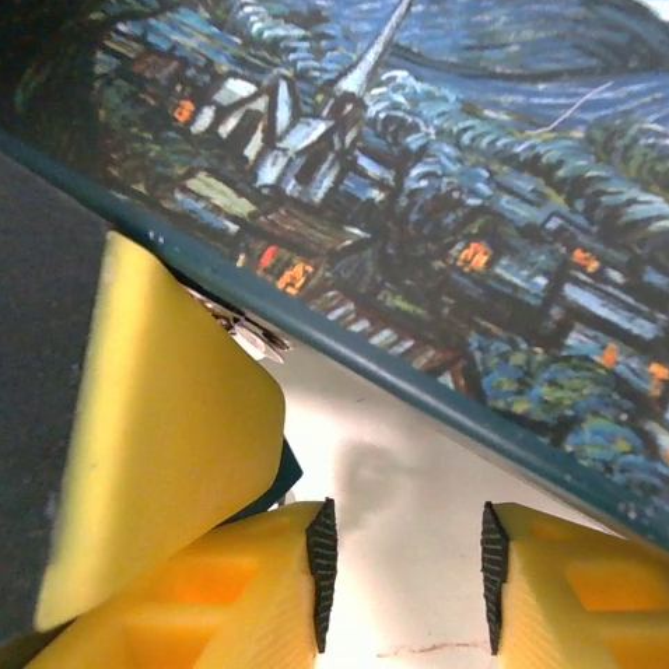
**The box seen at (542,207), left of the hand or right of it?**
Right

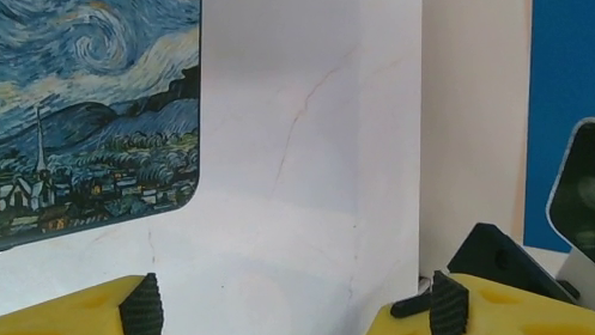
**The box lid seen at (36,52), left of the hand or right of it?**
Left

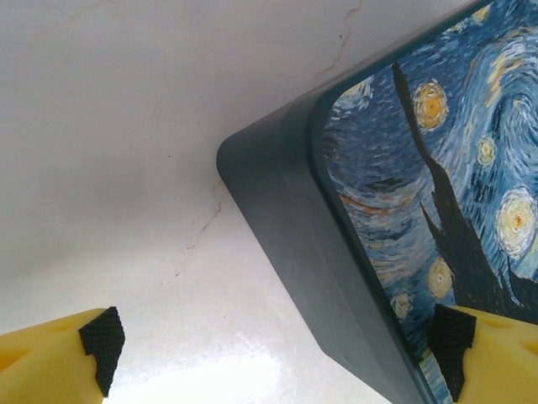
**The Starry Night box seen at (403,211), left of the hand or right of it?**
Right

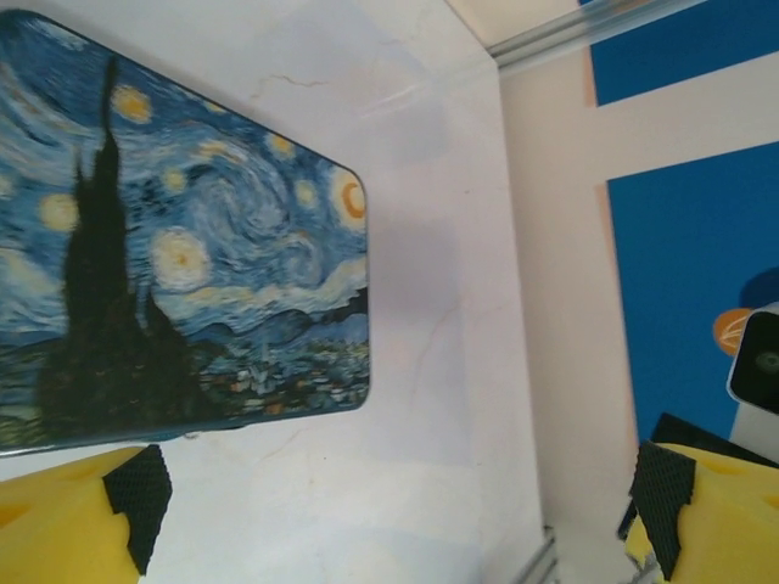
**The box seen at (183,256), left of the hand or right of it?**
Left

